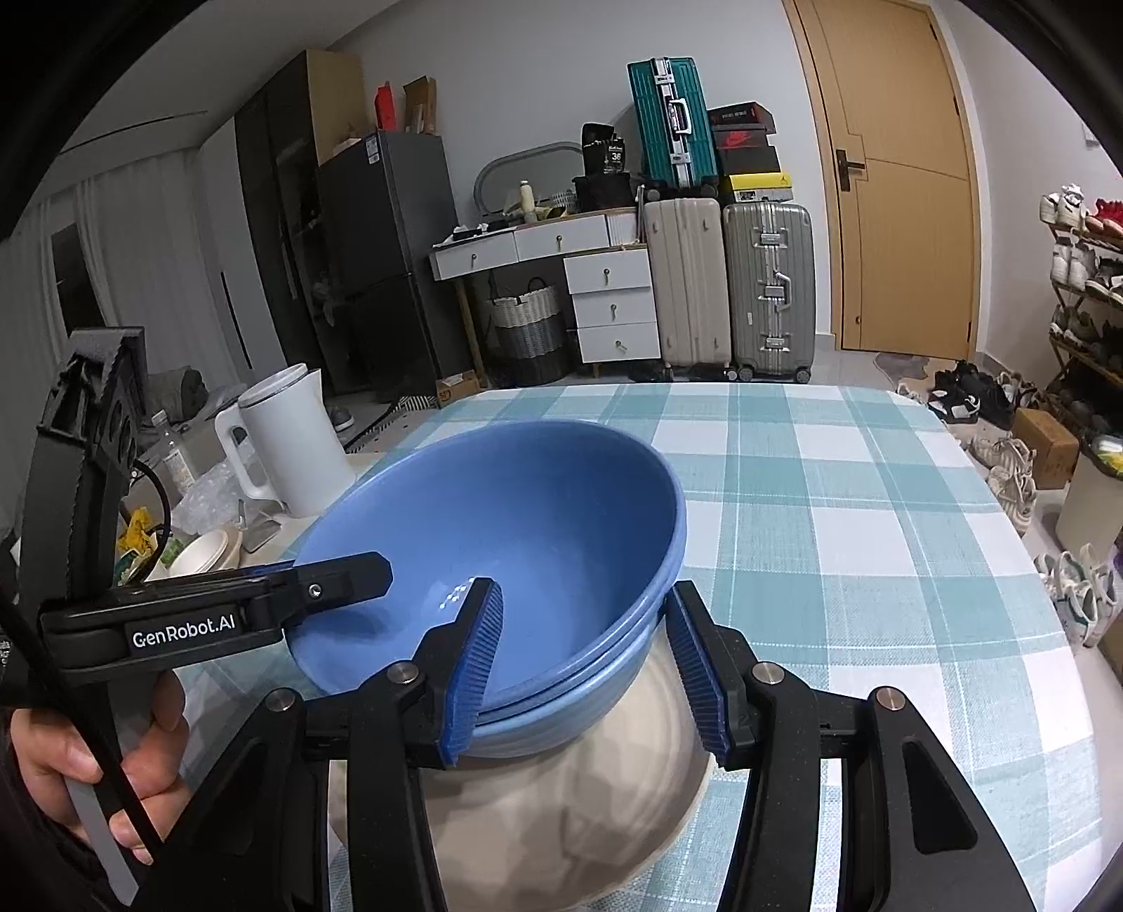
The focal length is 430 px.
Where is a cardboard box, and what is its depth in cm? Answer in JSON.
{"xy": [454, 387], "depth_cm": 226.3}
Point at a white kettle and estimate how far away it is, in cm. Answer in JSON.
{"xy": [286, 422], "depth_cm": 60.1}
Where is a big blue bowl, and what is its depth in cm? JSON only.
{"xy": [570, 514], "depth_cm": 24.5}
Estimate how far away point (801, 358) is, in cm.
179.7
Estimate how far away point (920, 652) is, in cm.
20.3
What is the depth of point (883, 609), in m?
0.241
